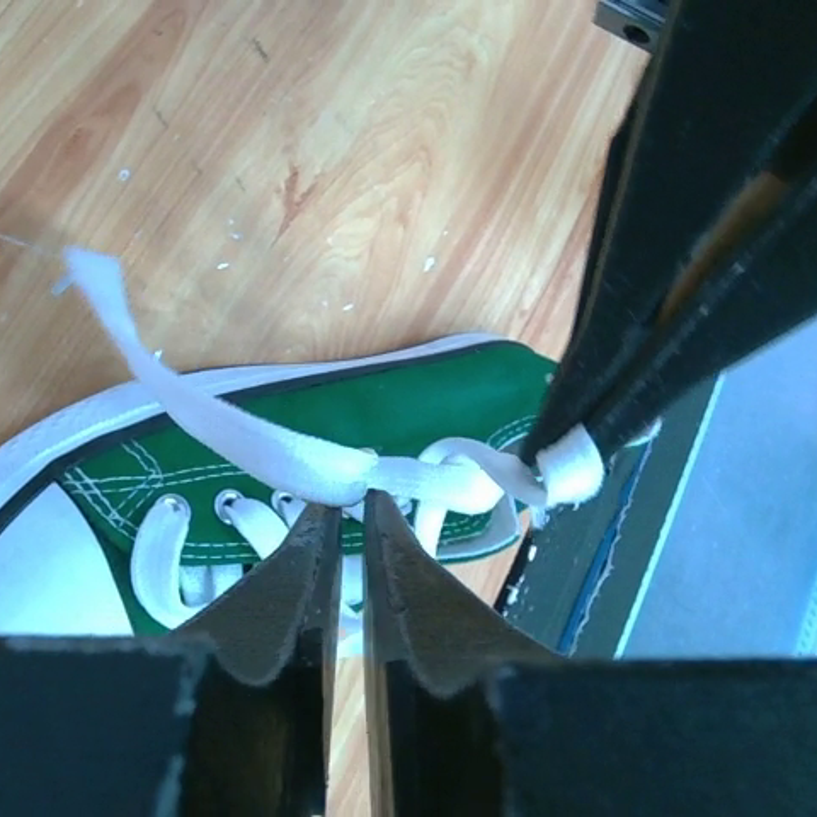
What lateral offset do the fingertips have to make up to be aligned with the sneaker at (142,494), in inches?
2.1 in left
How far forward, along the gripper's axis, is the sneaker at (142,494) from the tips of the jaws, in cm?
Approx. 2.0 cm
